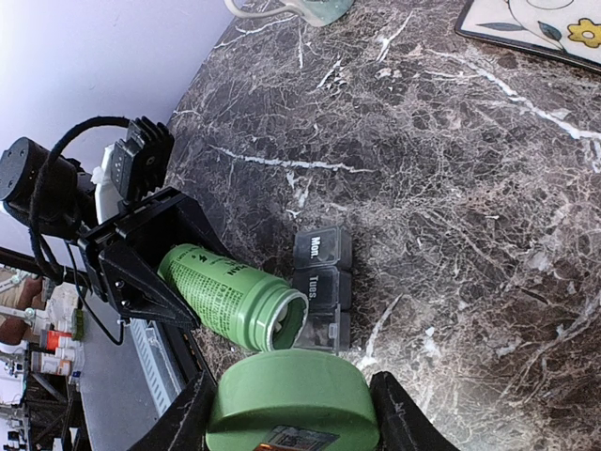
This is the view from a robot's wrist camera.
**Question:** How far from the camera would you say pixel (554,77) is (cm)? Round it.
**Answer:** 15

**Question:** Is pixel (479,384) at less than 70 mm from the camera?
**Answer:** No

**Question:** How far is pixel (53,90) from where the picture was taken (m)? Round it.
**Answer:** 0.50

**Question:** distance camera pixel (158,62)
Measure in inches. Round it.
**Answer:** 23

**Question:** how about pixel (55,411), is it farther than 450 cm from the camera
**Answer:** No

